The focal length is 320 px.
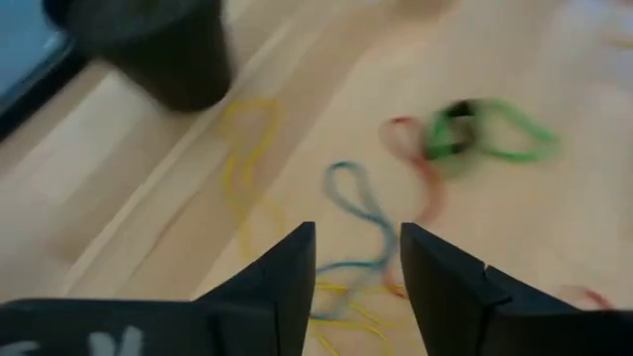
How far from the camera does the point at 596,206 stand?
9.00 inches

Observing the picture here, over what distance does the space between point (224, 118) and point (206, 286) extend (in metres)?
0.142

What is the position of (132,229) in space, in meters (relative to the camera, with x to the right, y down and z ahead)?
(-0.144, 0.037, 0.244)

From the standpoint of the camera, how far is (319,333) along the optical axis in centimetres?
20.6

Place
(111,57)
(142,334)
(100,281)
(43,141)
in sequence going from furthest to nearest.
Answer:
(43,141)
(100,281)
(111,57)
(142,334)

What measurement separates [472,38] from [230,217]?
0.900 feet

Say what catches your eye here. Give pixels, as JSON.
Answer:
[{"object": "blue band", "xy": [357, 202]}]

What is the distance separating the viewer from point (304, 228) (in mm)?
99

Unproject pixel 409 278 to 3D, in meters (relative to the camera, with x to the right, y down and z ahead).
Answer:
(0.027, 0.029, 0.095)

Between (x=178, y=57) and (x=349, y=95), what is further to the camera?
(x=349, y=95)

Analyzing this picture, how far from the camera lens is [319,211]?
24.1 cm

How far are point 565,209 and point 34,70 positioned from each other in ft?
1.538

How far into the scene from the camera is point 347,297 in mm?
214

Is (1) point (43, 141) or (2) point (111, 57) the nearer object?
(2) point (111, 57)

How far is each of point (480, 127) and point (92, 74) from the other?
1.203ft

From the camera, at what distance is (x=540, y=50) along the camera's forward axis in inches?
11.43

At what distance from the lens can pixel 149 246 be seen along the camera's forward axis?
238 mm

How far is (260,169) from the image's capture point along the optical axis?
0.259m
